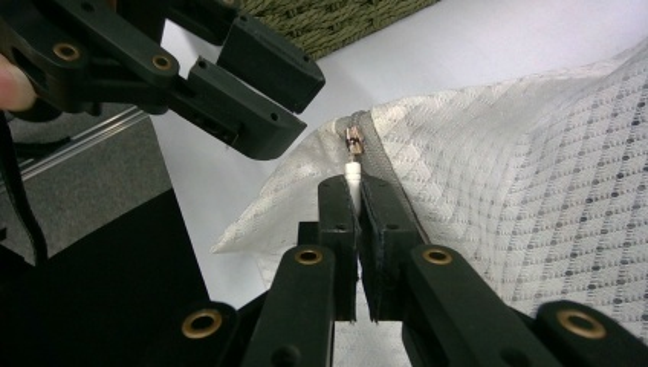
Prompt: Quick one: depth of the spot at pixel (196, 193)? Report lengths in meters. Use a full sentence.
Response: From the lens, the spot at pixel (196, 193) is about 0.189 meters away.

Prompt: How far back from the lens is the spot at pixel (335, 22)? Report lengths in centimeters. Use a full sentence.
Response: The range from the camera to the spot at pixel (335, 22) is 21.2 centimeters.

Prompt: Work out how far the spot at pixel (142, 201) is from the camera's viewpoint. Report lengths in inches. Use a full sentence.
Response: The z-distance from the camera to the spot at pixel (142, 201) is 39.6 inches.

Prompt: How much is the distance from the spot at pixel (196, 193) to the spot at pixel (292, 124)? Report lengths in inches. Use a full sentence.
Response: The straight-line distance between the spot at pixel (196, 193) and the spot at pixel (292, 124) is 3.8 inches.

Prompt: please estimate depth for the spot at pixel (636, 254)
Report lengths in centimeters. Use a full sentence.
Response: The range from the camera to the spot at pixel (636, 254) is 12.4 centimeters.

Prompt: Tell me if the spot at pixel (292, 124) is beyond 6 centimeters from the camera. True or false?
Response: true

